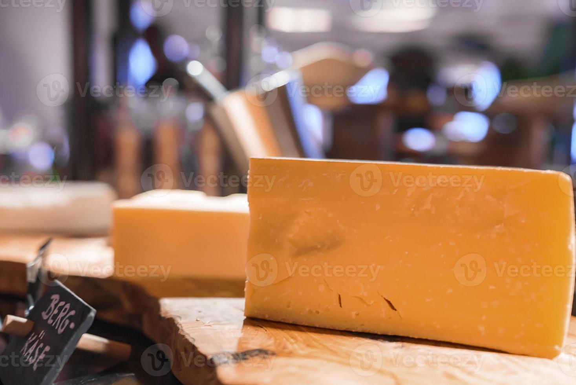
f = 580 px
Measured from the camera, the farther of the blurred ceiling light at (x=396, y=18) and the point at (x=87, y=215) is the blurred ceiling light at (x=396, y=18).
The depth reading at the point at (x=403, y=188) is 3.7 ft.
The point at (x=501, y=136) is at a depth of 8.2 ft.
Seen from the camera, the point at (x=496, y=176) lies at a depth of 3.7 ft.
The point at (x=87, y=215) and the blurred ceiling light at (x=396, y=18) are 10.6 ft apart.
